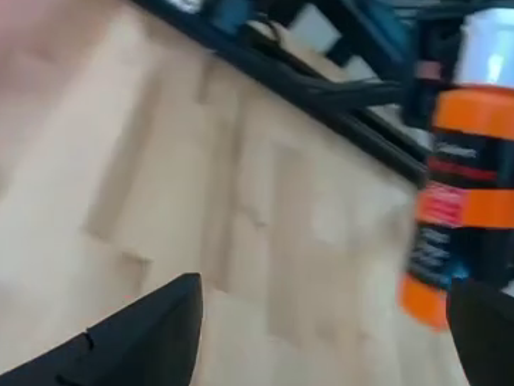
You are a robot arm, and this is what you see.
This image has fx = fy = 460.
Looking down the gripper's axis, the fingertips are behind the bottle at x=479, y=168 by 40 mm.
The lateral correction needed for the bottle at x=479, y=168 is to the right.
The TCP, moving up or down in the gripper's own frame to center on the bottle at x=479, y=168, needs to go 21 mm up.
